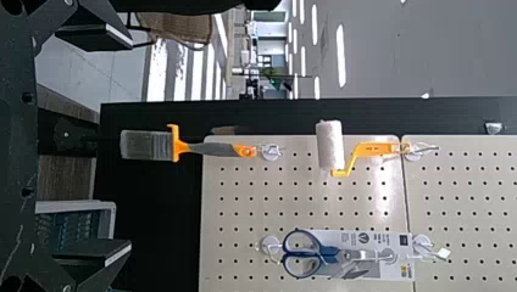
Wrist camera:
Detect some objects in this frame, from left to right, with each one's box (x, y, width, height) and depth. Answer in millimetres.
1. white pegboard: [200, 136, 212, 156], 518 mm
2. metal pegboard hook: [255, 236, 28, 28], 496 mm
3. metal pegboard hook: [258, 144, 27, 18], 529 mm
4. blue scissors: [282, 230, 59, 49], 405 mm
5. paint roller: [316, 120, 94, 56], 428 mm
6. white pegboard: [402, 136, 115, 156], 511 mm
7. metal pegboard hook: [411, 235, 40, 28], 491 mm

